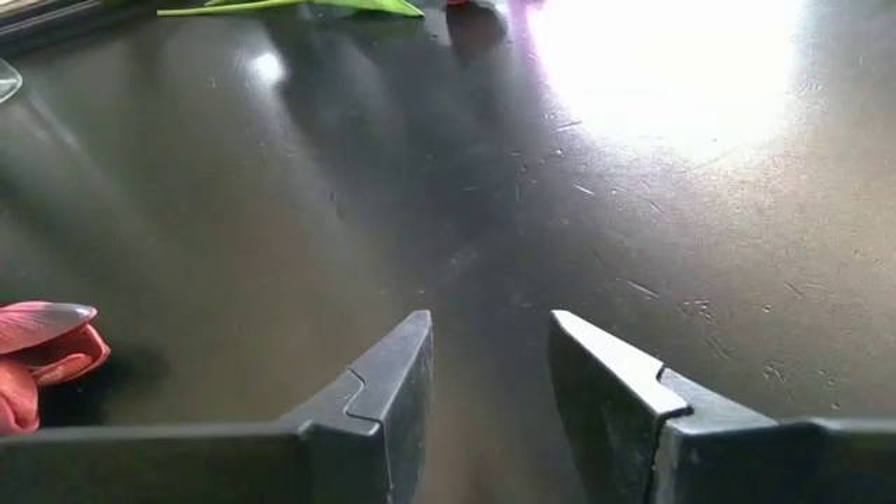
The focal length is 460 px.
In the tool frame, what's the up-or-down component of the offset to the dark red tulip at x=53, y=349 from the tool axis?
Options: down: 39 mm | up: 39 mm
down: 39 mm
how much further forward from fingertips to the dark red tulip at x=53, y=349
Options: 52 mm | 108 mm
52 mm
If the gripper were to line up with the dark red tulip at x=53, y=349, would it shift left or right?
Options: left | right
left
